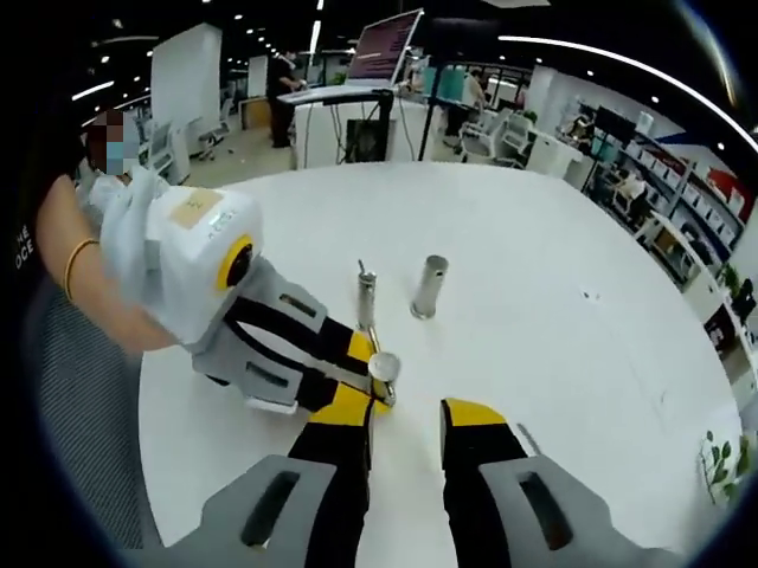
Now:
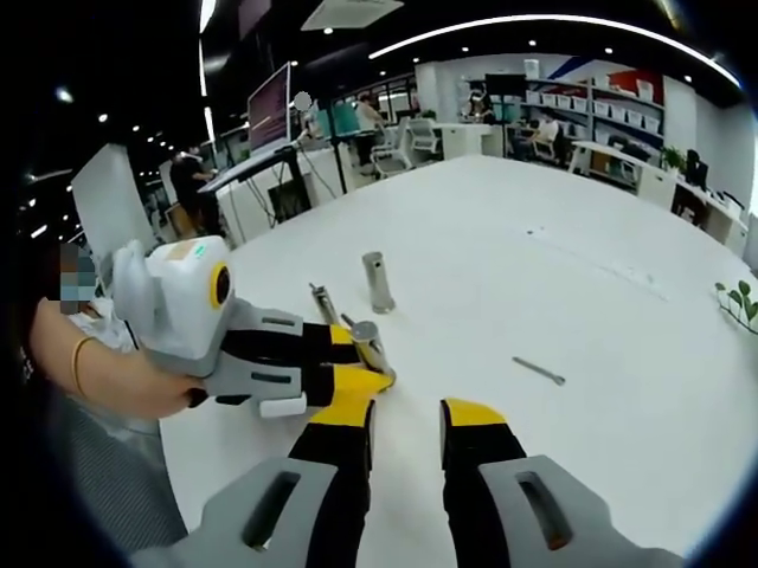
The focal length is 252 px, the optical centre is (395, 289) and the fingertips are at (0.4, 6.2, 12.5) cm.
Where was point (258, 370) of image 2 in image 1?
[256, 362]
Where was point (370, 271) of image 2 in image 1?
[429, 273]
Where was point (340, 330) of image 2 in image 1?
[362, 342]
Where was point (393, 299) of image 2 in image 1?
[435, 310]
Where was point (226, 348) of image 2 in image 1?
[230, 320]
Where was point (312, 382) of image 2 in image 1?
[310, 390]
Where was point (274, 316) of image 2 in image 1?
[295, 296]
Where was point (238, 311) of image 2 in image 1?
[258, 276]
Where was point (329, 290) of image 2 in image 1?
[377, 280]
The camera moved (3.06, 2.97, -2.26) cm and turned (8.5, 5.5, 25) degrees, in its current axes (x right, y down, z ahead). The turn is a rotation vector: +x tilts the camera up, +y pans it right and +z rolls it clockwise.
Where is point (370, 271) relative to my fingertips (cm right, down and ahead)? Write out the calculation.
Match in image 1: (429, 273)
Lens distortion: small
Corrected for the turn = (429, 273) rotated by (-8.5, -5.5, -25) degrees = (403, 302)
Disparity in x = 403 − 370 = 33 px
Pixels from centre = 403 − 395 = 8 px
Depth = (focal length × move right − pixels from centre × move ahead) / disparity = (252 × 3.06 − 8 × (-2.26)) / 33 = (771.12 − (-18.08)) / 33 = 789.2 / 33 = 23.9 cm
Right of the camera = (x − centre x) × depth / focal length = (370 − 395) × 23.9 / 252 = -2.4 cm
Down from the camera = (y − centre y) × depth / focal length = (271 − 289) × 23.9 / 252 = -1.7 cm
From the fingertips = (right, down, depth) − fingertips = (-2.4, -1.7, 23.9) − (0.4, 6.2, 12.5) = (-2.8, -7.9, 11.4) cm
Between the fingers? no
